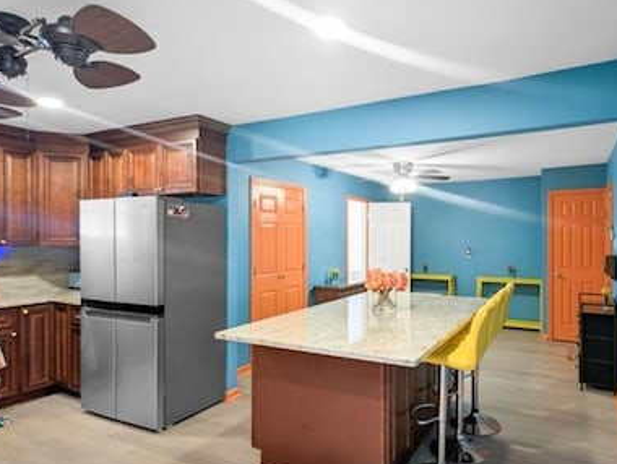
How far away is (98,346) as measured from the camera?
152 inches

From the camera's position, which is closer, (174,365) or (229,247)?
(174,365)

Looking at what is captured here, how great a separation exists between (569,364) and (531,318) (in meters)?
1.79

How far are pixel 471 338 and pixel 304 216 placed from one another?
11.1 ft

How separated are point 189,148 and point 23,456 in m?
2.54

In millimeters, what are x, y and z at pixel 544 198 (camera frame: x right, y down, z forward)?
(3406, -472, 5777)

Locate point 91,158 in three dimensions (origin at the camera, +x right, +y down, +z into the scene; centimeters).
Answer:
(-210, -73, 467)

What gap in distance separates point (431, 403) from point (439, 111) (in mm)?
2145

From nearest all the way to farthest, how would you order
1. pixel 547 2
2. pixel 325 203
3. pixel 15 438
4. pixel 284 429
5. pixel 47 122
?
pixel 547 2
pixel 284 429
pixel 15 438
pixel 47 122
pixel 325 203

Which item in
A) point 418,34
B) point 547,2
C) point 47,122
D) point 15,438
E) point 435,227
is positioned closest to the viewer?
point 547,2

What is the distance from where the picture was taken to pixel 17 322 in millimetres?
4179

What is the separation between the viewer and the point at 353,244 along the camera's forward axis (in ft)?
23.0

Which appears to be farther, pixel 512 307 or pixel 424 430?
pixel 512 307

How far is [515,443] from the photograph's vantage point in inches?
113

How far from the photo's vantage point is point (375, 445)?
2.33 metres

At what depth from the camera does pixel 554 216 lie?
5.67 m

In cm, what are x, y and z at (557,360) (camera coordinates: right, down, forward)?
(298, 154, 474)

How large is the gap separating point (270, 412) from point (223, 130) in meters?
2.52

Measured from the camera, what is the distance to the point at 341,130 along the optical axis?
3427mm

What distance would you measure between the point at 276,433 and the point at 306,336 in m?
0.74

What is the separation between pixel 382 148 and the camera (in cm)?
331

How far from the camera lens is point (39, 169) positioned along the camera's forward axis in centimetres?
451

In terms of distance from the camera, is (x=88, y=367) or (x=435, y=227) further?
(x=435, y=227)
